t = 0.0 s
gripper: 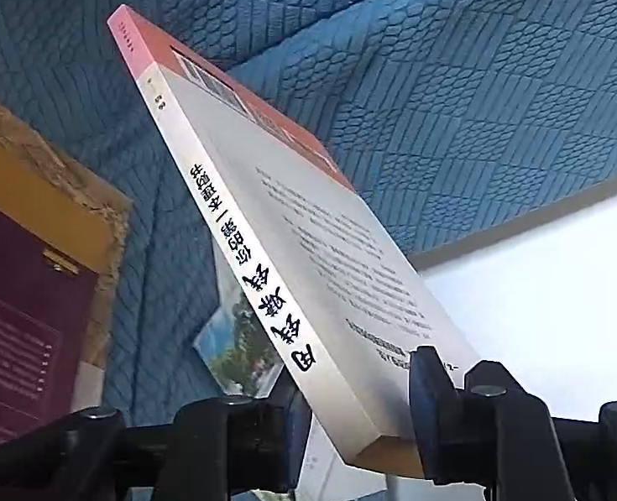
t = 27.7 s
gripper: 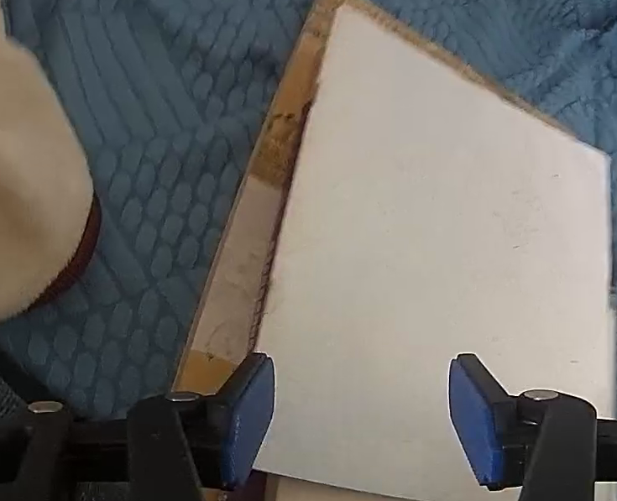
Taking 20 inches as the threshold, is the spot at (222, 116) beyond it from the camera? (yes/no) No.
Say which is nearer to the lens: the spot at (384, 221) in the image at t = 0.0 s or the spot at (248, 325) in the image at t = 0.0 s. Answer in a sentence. Between the spot at (384, 221) in the image at t = 0.0 s and the spot at (248, 325) in the image at t = 0.0 s, the one more in the foreground is the spot at (248, 325) in the image at t = 0.0 s.
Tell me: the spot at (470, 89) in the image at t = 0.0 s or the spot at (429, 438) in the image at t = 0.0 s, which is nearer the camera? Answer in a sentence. The spot at (470, 89) in the image at t = 0.0 s and the spot at (429, 438) in the image at t = 0.0 s differ in depth, and the closer of them is the spot at (429, 438) in the image at t = 0.0 s.
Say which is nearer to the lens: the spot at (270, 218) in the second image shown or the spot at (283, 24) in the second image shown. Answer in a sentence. Between the spot at (270, 218) in the second image shown and the spot at (283, 24) in the second image shown, the one that comes first in depth is the spot at (270, 218) in the second image shown.
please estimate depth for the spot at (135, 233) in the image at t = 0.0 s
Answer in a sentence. The spot at (135, 233) in the image at t = 0.0 s lies at roughly 17.7 inches from the camera.
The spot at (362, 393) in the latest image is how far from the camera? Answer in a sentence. Judging by eye, the spot at (362, 393) in the latest image is 8.5 inches from the camera.
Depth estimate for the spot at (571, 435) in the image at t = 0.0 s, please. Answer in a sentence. The depth of the spot at (571, 435) in the image at t = 0.0 s is 3.6 inches.
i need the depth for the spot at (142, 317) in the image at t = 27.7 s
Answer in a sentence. Relative to the camera, the spot at (142, 317) in the image at t = 27.7 s sits at a depth of 9.1 inches.
